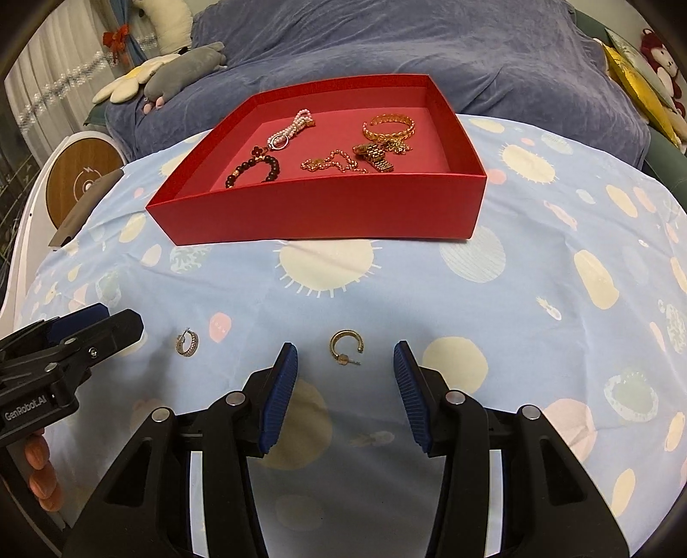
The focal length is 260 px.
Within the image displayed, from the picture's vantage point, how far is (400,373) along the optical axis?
0.110 metres

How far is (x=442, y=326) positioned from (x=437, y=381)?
1.96 inches

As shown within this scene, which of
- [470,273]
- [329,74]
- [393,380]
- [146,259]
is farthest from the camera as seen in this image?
[329,74]

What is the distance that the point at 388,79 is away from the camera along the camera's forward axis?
257 millimetres

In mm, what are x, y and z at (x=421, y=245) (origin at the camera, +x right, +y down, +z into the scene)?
(49, -22, 164)

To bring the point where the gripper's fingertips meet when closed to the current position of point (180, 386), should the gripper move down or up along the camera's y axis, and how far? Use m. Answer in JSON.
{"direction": "down", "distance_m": 0.030}

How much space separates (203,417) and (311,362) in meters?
0.071

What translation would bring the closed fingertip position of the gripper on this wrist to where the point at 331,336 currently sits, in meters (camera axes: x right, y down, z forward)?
(-0.008, -0.006, 0.010)

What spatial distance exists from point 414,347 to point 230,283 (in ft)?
0.407

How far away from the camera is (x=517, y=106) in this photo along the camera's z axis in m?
0.500

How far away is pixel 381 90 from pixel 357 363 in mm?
318

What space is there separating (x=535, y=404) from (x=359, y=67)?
2.622ft

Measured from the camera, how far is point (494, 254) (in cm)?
15.3

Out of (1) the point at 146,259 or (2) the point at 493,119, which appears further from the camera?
(2) the point at 493,119

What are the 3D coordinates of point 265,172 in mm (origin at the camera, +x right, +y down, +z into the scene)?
(-77, -105, 240)

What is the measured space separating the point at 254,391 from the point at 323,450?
0.170 ft

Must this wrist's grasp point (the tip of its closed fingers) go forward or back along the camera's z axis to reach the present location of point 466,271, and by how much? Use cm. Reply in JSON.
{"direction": "forward", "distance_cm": 2.0}

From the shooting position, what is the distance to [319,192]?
14.2 centimetres

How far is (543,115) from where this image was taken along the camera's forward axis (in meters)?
0.484

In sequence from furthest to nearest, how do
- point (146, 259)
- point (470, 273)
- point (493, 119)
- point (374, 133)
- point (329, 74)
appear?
point (329, 74) > point (493, 119) > point (374, 133) > point (146, 259) > point (470, 273)

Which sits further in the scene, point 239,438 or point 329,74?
point 329,74

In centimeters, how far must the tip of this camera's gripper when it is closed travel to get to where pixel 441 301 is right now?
6.0

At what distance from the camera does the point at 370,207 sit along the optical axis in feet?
0.483

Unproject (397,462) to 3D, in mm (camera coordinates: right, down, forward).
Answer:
(24, 83, 97)

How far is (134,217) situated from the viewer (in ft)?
0.819

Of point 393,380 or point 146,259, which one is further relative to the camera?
point 146,259

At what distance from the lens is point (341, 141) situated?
0.252 m
